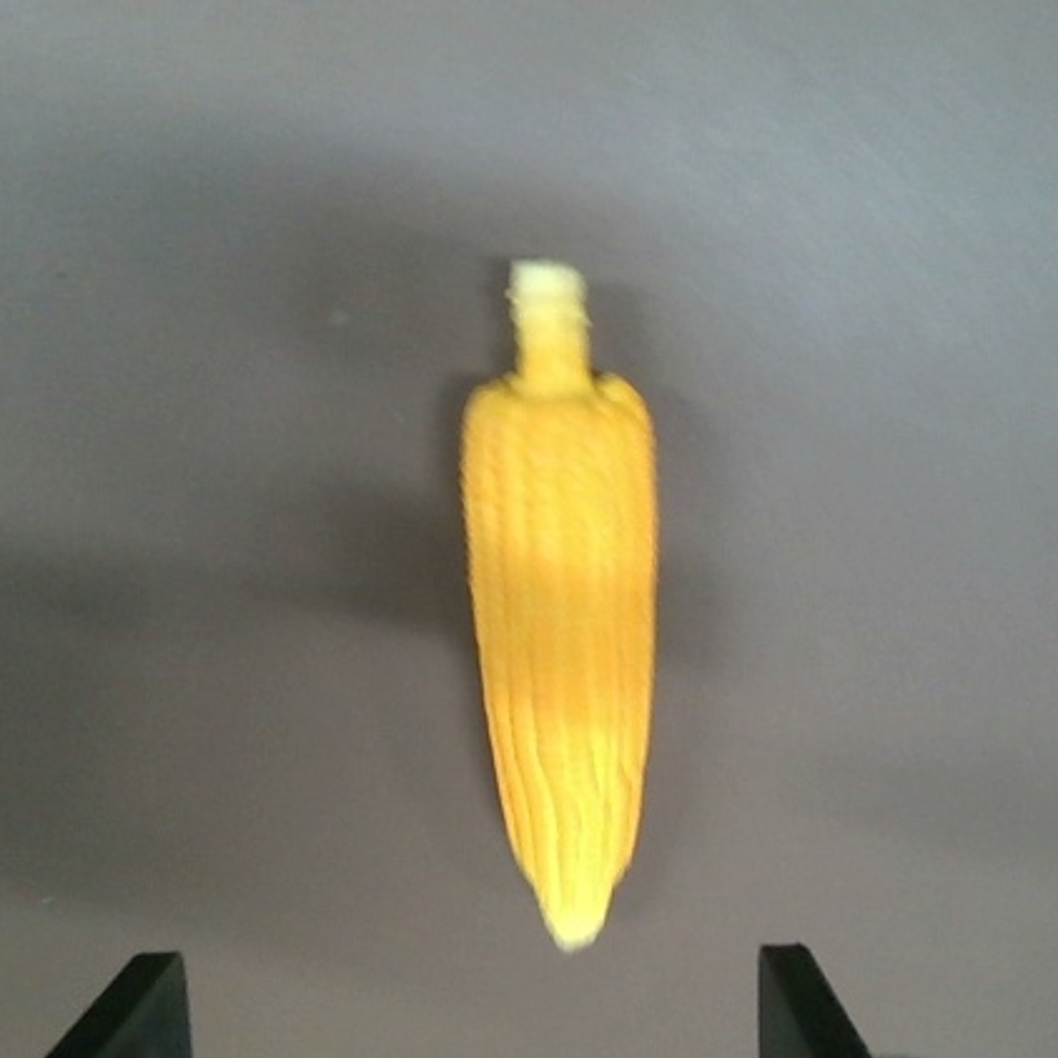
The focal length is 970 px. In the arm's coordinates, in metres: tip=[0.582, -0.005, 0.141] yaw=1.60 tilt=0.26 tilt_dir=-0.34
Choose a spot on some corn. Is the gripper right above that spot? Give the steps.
Corn: at (560, 450)
Going straight down, the gripper lands at: (532, 695)
Error right in the picture ≈ 0.008 m
Error up in the picture ≈ 0.066 m
Picture right, in the arm's axes = (cos(yaw), sin(yaw)) = (cos(1.60), sin(1.60)) = (-0.029, 1.000)
Picture up, in the arm's axes = (-sin(yaw), cos(yaw)) = (-1.000, -0.029)
Move = error right · picture right + error up · picture up = 0.008 · (-0.029, 1.000) + 0.066 · (-1.000, -0.029) = (-0.066, 0.006) m
Target = tip + move = (0.582, -0.005) + (-0.066, 0.006) = (0.516, 0.001) m
Length of the move = √((-0.066)² + 0.006²) = 0.066 m
Lined up (within 0.02 m)? 0.066 ≥ 0.02, so no
